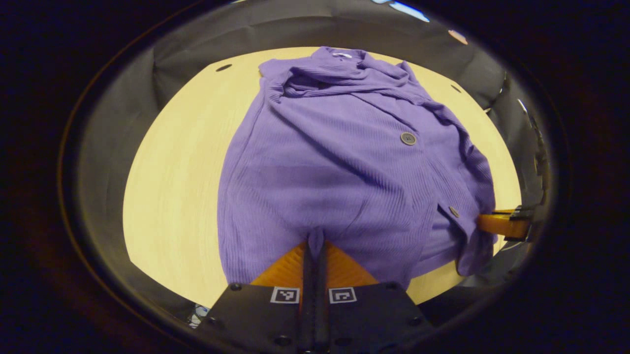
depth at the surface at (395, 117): 21.1 cm.
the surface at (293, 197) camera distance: 16.6 cm.
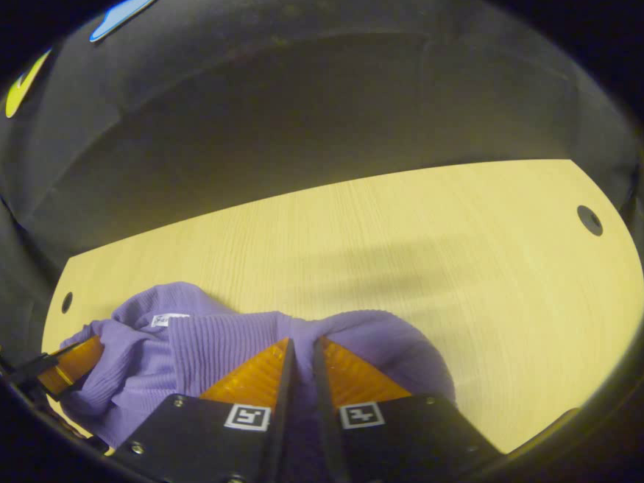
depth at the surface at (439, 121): 19.7 cm.
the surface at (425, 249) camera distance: 18.5 cm.
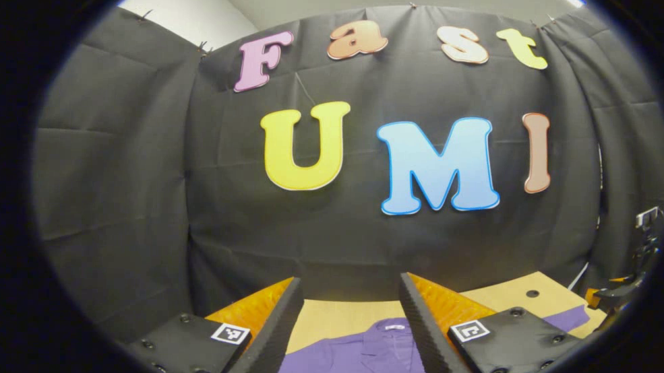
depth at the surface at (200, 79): 105.0 cm.
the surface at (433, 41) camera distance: 64.1 cm.
